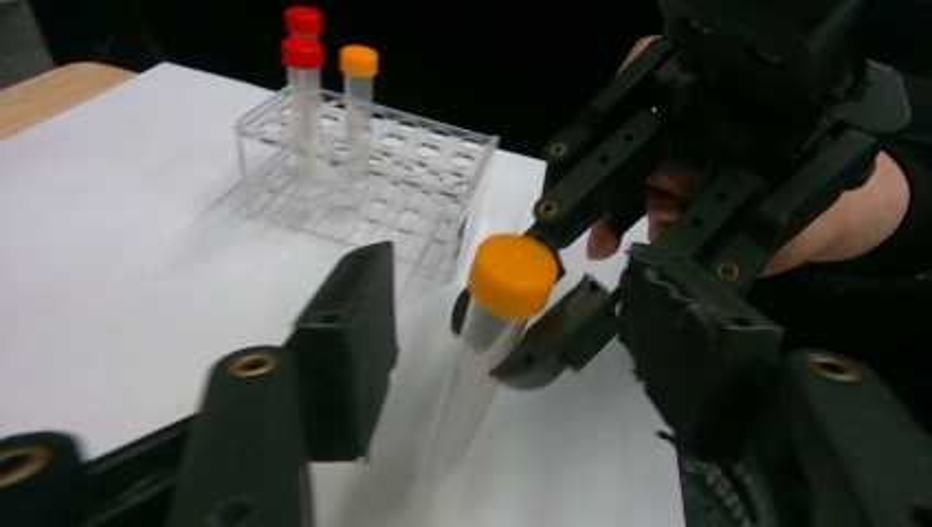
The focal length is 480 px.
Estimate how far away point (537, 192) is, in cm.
42.7
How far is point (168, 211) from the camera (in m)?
0.328
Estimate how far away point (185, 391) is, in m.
0.238
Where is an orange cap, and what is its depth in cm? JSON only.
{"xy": [513, 273], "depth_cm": 11.7}
